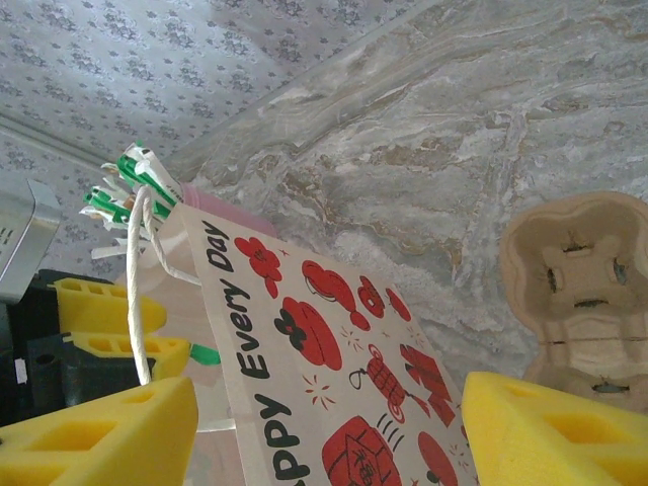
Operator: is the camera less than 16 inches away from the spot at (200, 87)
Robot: No
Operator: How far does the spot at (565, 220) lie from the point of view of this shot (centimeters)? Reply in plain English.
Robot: The range from the camera to the spot at (565, 220) is 30.2 centimeters.
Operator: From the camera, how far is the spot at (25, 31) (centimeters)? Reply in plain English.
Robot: The spot at (25, 31) has a depth from the camera of 61.4 centimeters.
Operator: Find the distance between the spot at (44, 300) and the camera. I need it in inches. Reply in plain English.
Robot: Measured from the camera, the spot at (44, 300) is 7.7 inches away.
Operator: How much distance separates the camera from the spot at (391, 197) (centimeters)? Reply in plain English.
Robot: The distance from the camera to the spot at (391, 197) is 47.5 centimeters.
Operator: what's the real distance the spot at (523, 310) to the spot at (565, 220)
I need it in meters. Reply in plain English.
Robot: A straight line from the spot at (523, 310) to the spot at (565, 220) would be 0.077 meters long.
